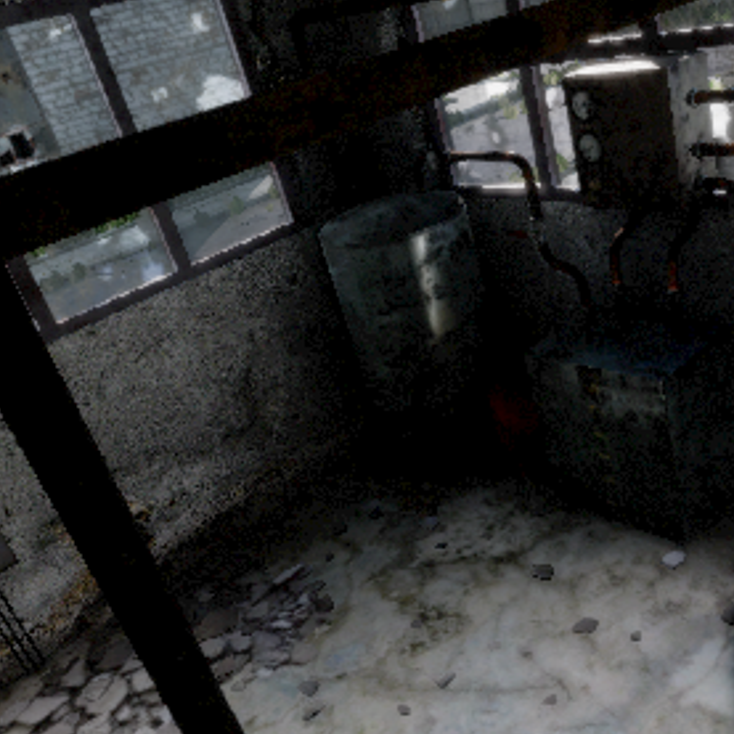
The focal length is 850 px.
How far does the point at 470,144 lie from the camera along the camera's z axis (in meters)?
24.4

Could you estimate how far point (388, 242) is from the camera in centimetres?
767

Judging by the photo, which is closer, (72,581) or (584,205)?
(584,205)

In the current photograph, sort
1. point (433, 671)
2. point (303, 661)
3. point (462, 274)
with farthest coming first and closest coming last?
point (462, 274)
point (303, 661)
point (433, 671)

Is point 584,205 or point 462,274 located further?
point 462,274

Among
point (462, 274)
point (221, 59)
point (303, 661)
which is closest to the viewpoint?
point (303, 661)

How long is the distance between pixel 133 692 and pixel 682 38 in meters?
6.64

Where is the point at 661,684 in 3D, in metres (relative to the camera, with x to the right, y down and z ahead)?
(2.08, 2.24, 5.61)

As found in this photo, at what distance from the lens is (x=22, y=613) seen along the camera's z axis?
7.91 metres

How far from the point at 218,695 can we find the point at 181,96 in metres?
33.2

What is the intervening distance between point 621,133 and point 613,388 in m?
1.95

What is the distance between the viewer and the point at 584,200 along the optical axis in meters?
6.71

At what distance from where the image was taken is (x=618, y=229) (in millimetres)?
7094

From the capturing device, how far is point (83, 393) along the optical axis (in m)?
7.92

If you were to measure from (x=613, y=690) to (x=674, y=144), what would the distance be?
3.90 metres

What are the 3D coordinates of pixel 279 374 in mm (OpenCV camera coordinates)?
(-833, 103, 9082)

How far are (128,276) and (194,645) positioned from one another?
19403mm

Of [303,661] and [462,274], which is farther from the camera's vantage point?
[462,274]

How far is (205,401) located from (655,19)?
17.4ft

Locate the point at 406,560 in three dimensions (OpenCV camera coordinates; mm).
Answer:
(415, 1796, 7784)

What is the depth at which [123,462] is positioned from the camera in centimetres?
824

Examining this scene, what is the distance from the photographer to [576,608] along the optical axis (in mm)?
6543

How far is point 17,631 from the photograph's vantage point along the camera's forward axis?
791cm
